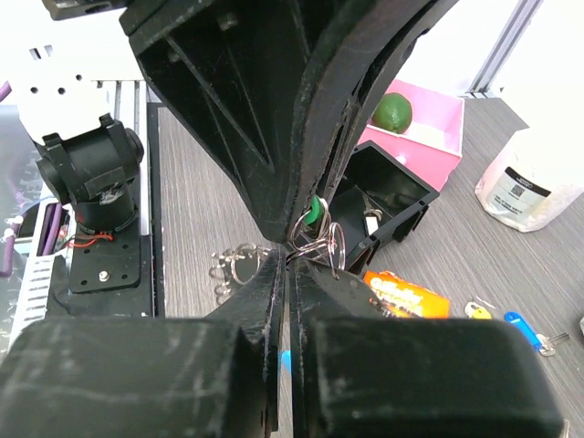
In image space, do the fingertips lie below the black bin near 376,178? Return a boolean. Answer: True.
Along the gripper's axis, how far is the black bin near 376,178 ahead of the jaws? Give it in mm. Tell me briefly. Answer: The black bin near 376,178 is 277 millimetres ahead.
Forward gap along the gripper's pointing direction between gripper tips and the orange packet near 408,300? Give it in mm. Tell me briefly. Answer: Approx. 103 millimetres.
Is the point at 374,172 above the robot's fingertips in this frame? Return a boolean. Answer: True.
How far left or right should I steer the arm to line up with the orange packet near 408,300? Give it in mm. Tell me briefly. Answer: About 130 millimetres right.
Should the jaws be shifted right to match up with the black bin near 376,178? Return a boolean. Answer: True
